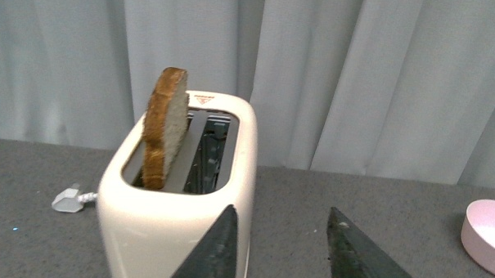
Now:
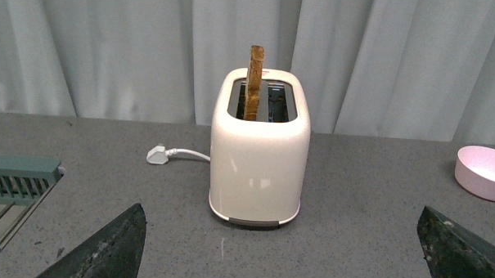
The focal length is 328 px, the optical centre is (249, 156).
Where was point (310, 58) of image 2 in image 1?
[278, 76]
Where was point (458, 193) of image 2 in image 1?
[465, 266]
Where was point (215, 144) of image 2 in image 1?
[101, 218]
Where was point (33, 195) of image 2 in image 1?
out of view
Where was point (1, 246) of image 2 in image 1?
out of view
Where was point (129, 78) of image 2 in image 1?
[51, 93]
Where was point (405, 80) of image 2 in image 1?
[401, 108]
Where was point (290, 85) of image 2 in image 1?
[238, 119]
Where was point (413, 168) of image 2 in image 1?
[407, 225]
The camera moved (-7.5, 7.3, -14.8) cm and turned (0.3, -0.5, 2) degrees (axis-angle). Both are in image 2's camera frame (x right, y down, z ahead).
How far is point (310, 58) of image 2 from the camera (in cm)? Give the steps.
Match in image 1: (278, 76)
Lens distortion: small
Corrected for the turn = (278, 76) rotated by (-0.3, 0.5, -2) degrees = (278, 77)
Shift in x = 278 - 310 = -32 px
Pixels from centre = 278 - 249 = 29 px
Depth = (focal length * move right - pixels from centre * move ahead) / shift = (328 * (-7.5) - 29 * (-14.8)) / (-32) = (-2460 - (-429.2)) / (-32) = -2030.8 / (-32) = 63.5 cm
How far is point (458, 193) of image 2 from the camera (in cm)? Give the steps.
Match in image 1: (465, 266)
Lens distortion: small
Corrected for the turn = (465, 266) rotated by (-0.3, 0.5, -2) degrees = (473, 261)
Shift in y = 261 - 193 = 68 px
Pixels from centre = 261 - 156 = 105 px
Depth = (focal length * move down - pixels from centre * move ahead) / shift = (328 * 7.3 - 105 * (-14.8)) / 68 = (2394.4 - (-1554)) / 68 = 3948.4 / 68 = 58.1 cm
